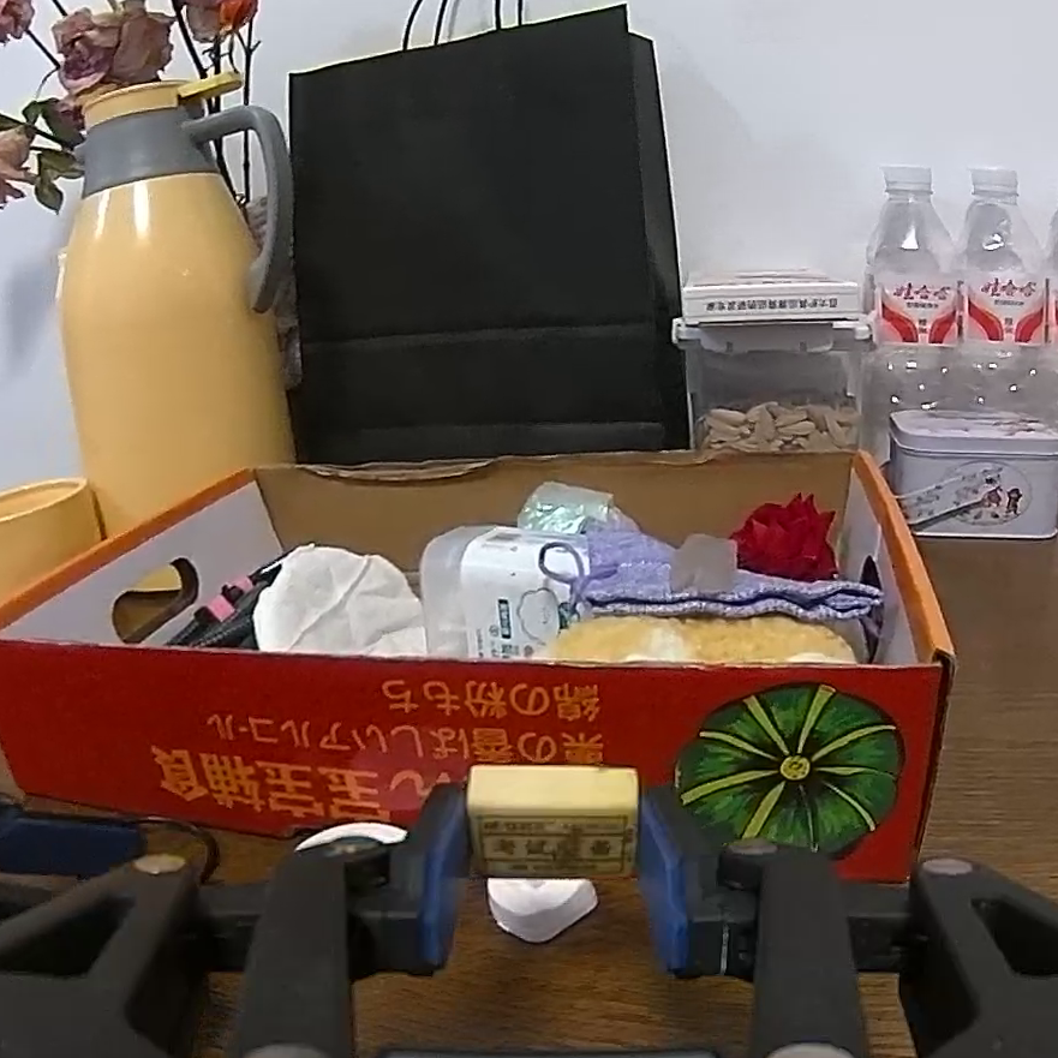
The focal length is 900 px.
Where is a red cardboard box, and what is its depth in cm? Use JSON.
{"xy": [107, 717], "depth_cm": 27.0}
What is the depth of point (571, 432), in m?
0.563
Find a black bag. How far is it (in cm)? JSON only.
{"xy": [488, 240], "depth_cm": 53.7}
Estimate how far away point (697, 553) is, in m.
0.284
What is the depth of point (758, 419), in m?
0.515
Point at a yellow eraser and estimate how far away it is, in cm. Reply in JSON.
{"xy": [541, 820], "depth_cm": 12.8}
